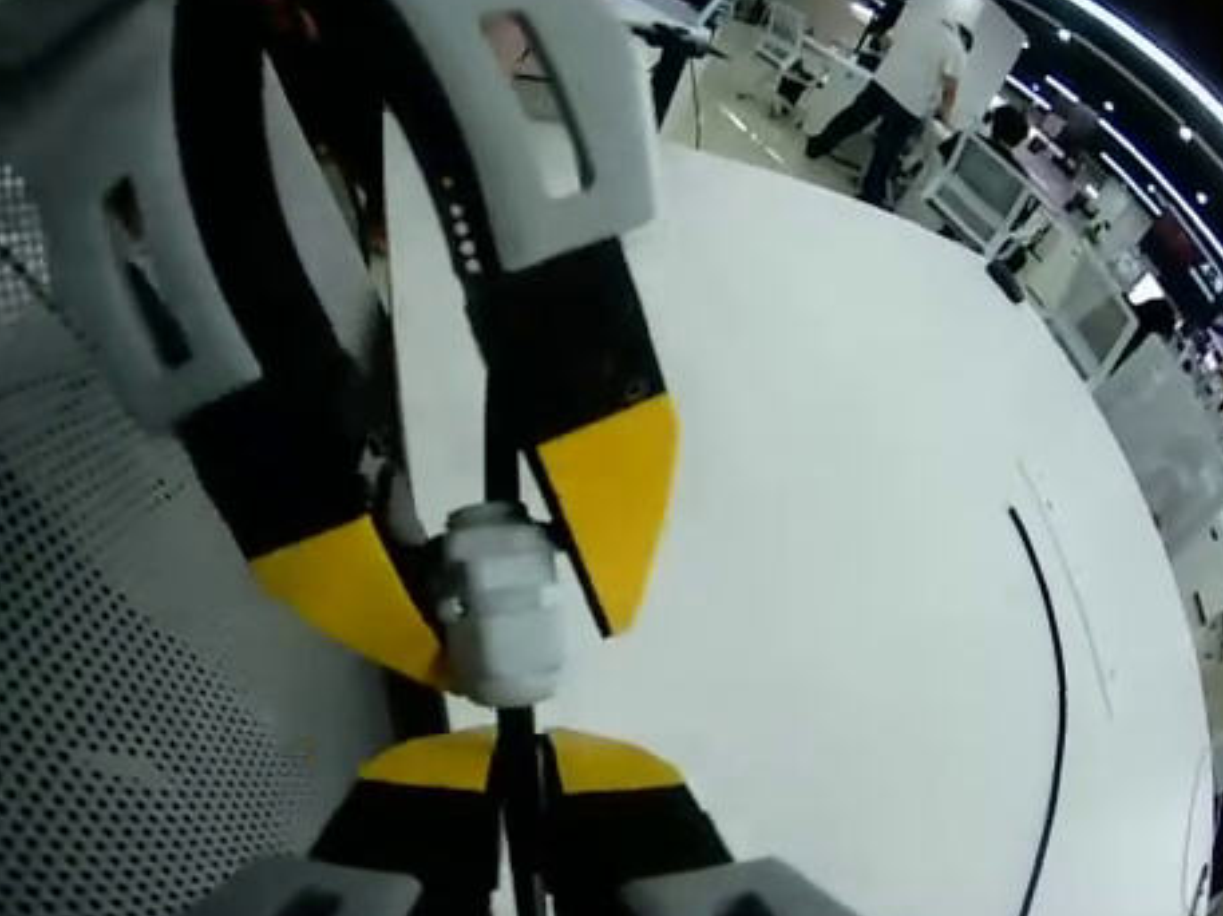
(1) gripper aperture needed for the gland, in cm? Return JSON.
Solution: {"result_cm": 2}
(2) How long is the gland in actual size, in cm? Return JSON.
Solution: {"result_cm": 3}
